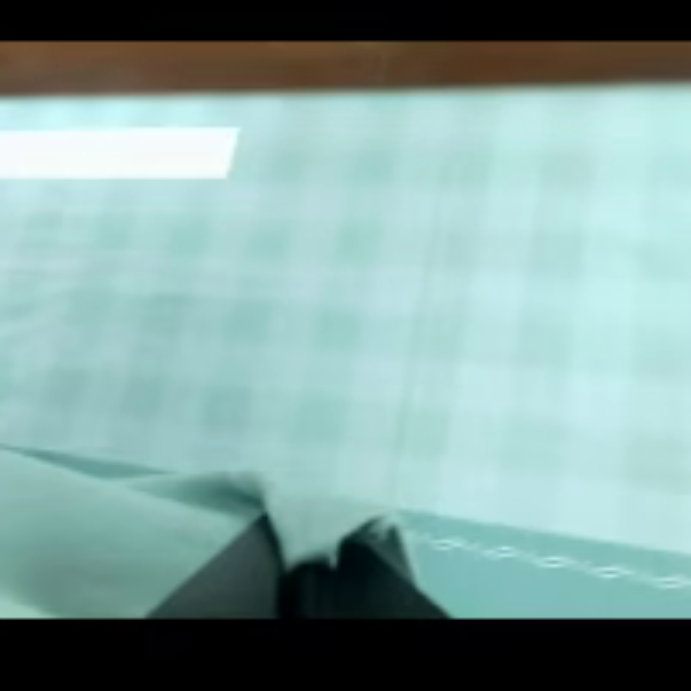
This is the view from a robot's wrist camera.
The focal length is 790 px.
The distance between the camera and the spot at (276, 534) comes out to 0.171 meters.
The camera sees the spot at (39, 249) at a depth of 0.747 meters.
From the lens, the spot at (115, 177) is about 0.762 meters away.
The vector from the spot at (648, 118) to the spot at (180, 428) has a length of 0.459 meters.
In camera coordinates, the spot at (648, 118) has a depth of 0.670 meters.
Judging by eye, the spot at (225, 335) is 0.674 meters from the camera.
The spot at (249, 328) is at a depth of 0.671 meters.
